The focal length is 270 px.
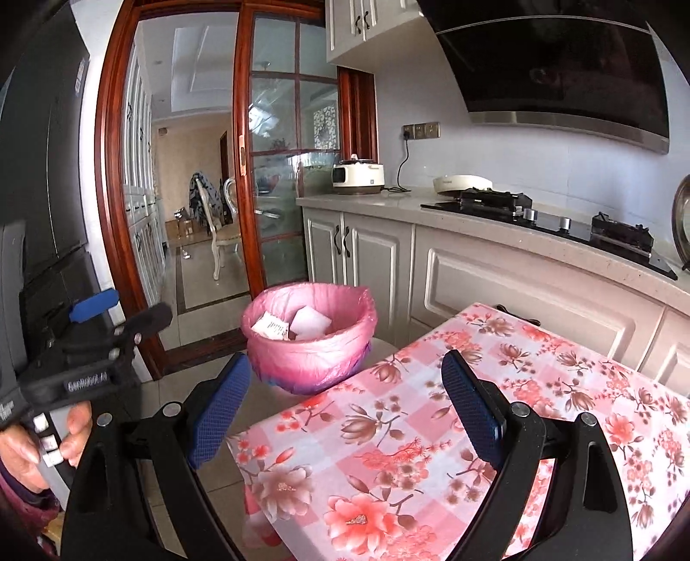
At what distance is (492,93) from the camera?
2.377 feet

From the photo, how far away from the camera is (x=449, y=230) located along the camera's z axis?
67.2 cm

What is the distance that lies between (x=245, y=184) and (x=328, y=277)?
25.97 inches

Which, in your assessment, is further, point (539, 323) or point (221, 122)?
point (221, 122)

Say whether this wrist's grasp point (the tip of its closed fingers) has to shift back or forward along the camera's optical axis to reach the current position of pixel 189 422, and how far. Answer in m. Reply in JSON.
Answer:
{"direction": "back", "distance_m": 0.060}

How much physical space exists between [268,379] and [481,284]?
557 millimetres

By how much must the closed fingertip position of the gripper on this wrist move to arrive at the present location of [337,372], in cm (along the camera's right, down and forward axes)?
(-1.8, 10.5, 28.9)

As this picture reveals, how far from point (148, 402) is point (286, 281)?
1.108 metres

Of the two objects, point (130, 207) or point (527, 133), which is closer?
point (527, 133)

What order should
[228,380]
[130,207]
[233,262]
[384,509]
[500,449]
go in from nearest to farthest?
1. [500,449]
2. [228,380]
3. [384,509]
4. [130,207]
5. [233,262]

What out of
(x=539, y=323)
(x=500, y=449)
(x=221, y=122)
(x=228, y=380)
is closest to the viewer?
(x=500, y=449)

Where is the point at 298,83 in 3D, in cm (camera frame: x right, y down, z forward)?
(-29.3, -120.8, 123.4)

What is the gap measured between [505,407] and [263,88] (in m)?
1.652

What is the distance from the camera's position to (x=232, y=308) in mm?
1948

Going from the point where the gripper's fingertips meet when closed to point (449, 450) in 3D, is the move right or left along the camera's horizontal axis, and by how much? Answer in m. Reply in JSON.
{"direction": "right", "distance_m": 0.128}

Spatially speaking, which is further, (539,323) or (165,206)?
(165,206)

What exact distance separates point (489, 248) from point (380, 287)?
1.584 ft

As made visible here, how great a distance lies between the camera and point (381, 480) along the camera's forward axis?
24.4cm

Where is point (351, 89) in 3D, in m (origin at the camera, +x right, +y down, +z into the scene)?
(0.029, -1.270, 1.389)

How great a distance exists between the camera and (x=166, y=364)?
4.157 ft

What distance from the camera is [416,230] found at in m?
0.773

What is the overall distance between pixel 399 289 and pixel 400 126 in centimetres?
103.8

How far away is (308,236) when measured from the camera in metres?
1.378

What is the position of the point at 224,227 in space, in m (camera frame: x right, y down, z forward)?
(-1.333, -0.627, 2.632)

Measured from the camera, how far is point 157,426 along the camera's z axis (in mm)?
63

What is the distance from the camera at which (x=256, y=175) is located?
132.2 cm

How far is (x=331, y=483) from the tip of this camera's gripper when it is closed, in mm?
225
